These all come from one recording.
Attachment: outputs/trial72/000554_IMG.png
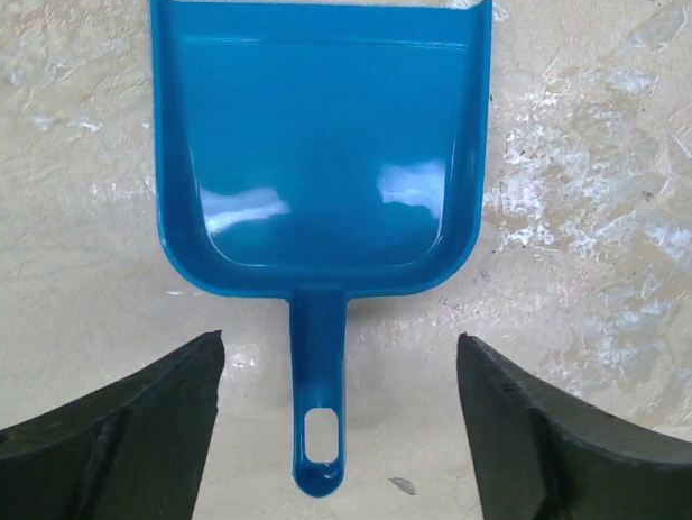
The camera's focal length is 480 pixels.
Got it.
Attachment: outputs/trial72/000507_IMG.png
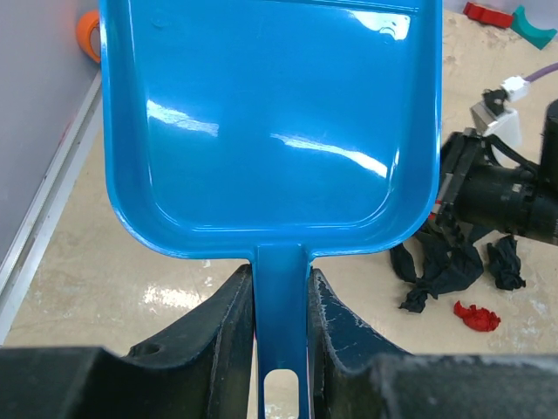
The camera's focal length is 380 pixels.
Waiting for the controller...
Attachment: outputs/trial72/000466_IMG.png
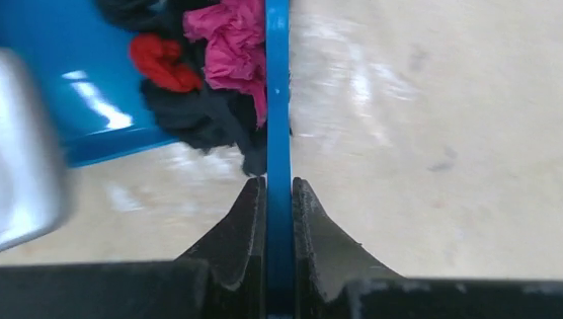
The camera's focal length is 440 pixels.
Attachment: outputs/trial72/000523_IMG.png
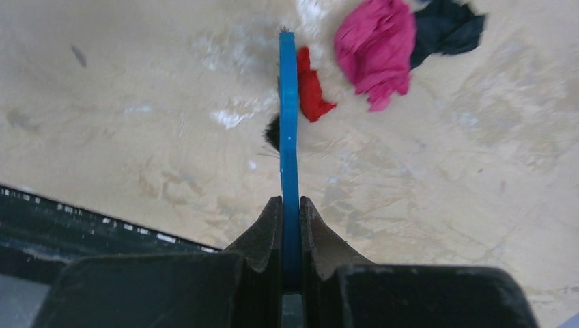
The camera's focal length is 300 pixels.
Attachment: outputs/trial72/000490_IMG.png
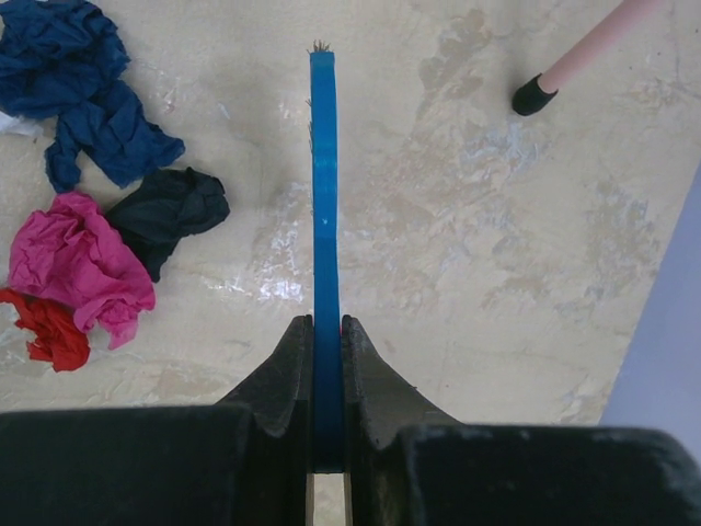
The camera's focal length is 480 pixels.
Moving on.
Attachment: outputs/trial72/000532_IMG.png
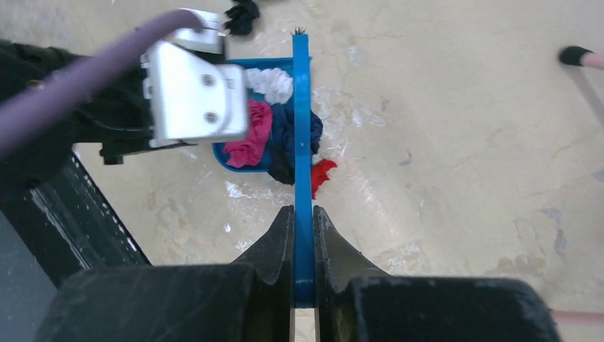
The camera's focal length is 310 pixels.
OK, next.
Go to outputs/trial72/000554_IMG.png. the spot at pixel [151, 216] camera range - 20 cm
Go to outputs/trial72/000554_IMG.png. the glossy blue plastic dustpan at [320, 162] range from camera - 20 cm
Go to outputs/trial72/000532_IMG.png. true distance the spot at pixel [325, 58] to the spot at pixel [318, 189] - 15 cm
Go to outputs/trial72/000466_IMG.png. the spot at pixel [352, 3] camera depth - 24 cm
